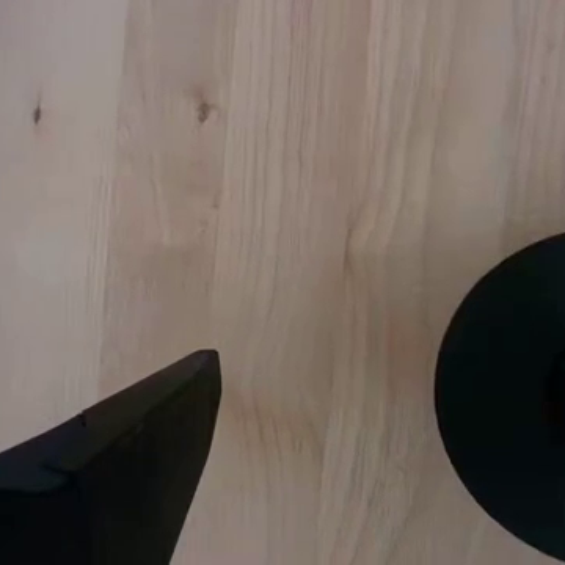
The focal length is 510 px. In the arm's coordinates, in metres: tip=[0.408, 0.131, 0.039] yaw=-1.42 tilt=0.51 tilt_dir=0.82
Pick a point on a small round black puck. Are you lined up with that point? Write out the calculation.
Small round black puck: at (503, 361)
Spot straight below the gripper: (422, 357)
Gap right in the picture ≈ 0.024 m
Gap up in the picture ≈ 0.002 m
Picture right, in the arm's axes = (cos(yaw), sin(yaw)) = (cos(-1.42), sin(-1.42)) = (0.150, -0.989)
Picture up, in the arm's axes = (-sin(yaw), cos(yaw)) = (0.989, 0.150)
Move = gap right × picture right + gap up × picture up = 0.024 × (0.150, -0.989) + 0.002 × (0.989, 0.150) = (0.006, -0.023) m
Goal = tip + move = (0.408, 0.131) + (0.006, -0.023) = (0.414, 0.108) m
Length of the move = √(0.006² + (-0.023)²) = 0.024 m
Lined up (within 0.02 m)? 0.024 ≥ 0.02, so no
